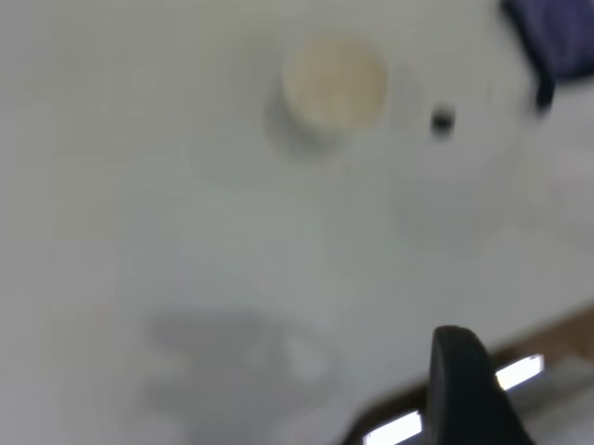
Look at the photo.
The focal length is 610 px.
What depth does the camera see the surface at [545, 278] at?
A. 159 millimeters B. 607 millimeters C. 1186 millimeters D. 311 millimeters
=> B. 607 millimeters
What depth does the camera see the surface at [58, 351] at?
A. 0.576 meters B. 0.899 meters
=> A. 0.576 meters
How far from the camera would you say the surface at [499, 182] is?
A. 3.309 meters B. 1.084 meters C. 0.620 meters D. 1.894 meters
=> C. 0.620 meters
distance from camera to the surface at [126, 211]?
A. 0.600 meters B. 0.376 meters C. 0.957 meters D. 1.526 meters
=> A. 0.600 meters
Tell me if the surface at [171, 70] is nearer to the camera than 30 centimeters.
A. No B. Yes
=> A. No
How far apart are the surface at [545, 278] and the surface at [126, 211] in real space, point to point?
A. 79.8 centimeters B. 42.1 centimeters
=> B. 42.1 centimeters
